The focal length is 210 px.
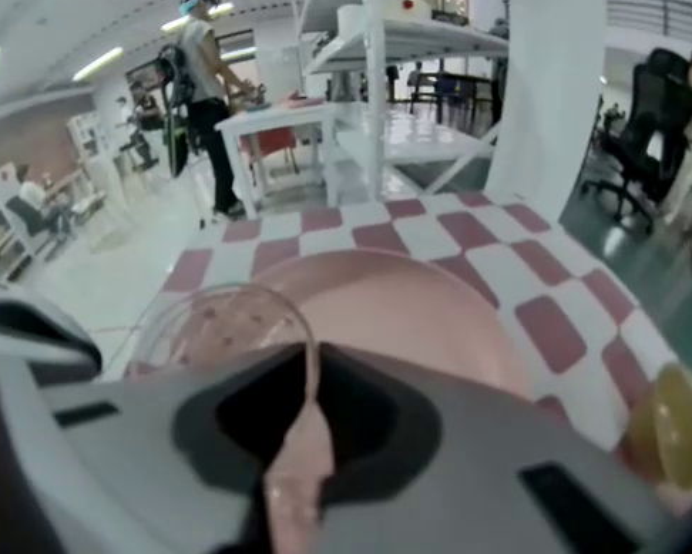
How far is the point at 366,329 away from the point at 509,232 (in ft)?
0.877

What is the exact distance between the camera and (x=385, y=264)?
217 mm

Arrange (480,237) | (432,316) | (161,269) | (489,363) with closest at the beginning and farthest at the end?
(489,363) < (432,316) < (480,237) < (161,269)

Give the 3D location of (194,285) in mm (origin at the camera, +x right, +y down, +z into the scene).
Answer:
(-190, 17, 231)

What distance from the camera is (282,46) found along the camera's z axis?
8.868ft

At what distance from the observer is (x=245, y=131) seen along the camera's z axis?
793 mm

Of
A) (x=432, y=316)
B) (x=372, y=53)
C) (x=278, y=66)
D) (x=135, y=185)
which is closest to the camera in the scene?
(x=432, y=316)

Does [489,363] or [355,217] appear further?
[355,217]

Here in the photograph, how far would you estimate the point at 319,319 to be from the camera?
0.672 feet

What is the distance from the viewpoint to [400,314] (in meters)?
0.205

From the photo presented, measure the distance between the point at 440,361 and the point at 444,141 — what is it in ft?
3.038

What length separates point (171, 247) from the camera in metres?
1.356

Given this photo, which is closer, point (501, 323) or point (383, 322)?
point (501, 323)

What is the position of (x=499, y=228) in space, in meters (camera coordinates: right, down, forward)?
(0.236, -0.065, 0.293)

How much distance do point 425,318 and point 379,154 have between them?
0.533 metres

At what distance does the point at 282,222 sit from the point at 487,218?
32.9 centimetres

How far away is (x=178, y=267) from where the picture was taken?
25.0 centimetres

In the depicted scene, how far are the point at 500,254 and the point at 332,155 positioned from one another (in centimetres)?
100.2

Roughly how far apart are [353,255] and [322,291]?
0.049 metres

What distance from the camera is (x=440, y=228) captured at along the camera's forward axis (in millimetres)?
297

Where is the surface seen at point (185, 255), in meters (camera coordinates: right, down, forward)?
(-0.239, -0.025, 0.265)

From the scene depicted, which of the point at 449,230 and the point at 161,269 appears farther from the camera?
the point at 161,269

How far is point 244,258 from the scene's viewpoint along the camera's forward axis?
265 mm
